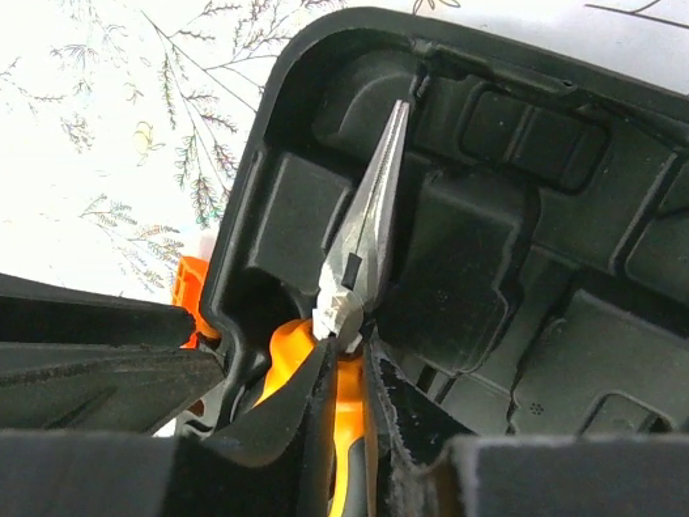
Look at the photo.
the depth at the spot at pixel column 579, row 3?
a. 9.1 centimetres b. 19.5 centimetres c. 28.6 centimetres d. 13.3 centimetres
d. 13.3 centimetres
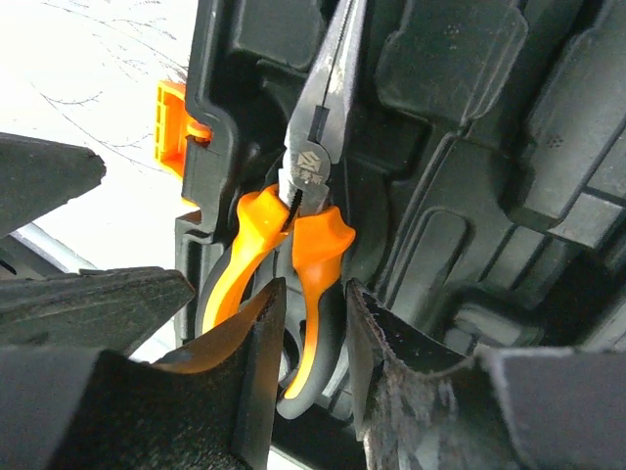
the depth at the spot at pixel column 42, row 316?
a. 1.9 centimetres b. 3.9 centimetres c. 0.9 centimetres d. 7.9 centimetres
d. 7.9 centimetres
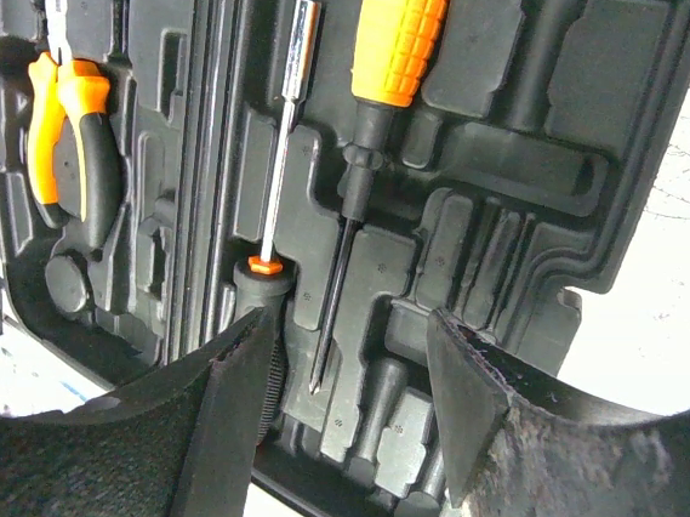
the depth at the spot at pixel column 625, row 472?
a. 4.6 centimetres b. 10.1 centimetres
a. 4.6 centimetres
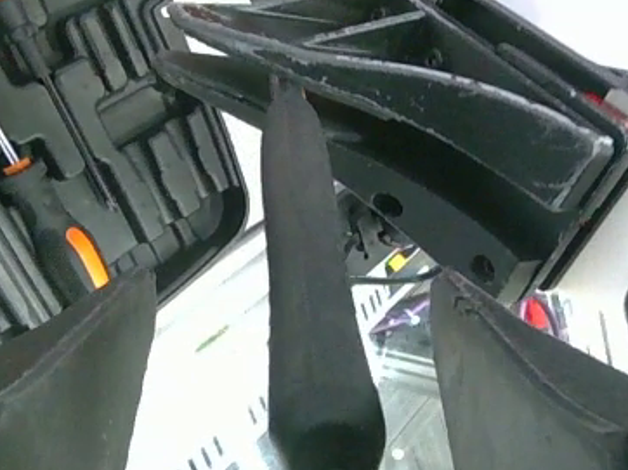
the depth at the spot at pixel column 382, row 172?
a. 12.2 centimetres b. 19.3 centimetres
b. 19.3 centimetres
